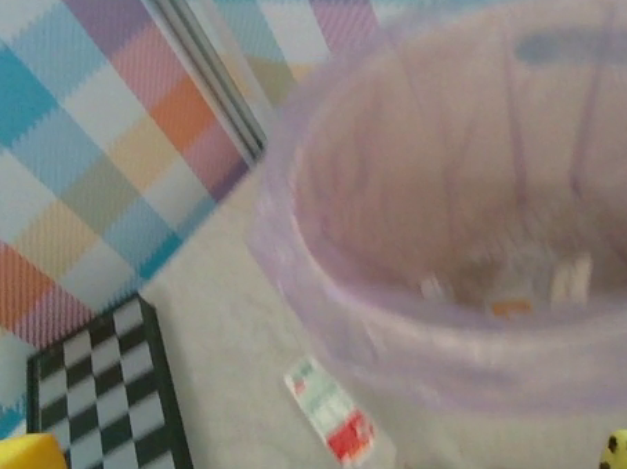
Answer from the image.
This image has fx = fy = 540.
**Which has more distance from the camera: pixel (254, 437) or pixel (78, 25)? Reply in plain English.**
Between pixel (78, 25) and pixel (254, 437), the one lying at greater depth is pixel (78, 25).

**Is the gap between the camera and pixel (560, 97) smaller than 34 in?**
Yep.

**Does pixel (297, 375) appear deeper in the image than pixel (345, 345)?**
Yep.

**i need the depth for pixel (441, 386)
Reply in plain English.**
The range from the camera to pixel (441, 386) is 10.4 in.

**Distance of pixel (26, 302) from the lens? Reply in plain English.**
The depth of pixel (26, 302) is 29.2 in.

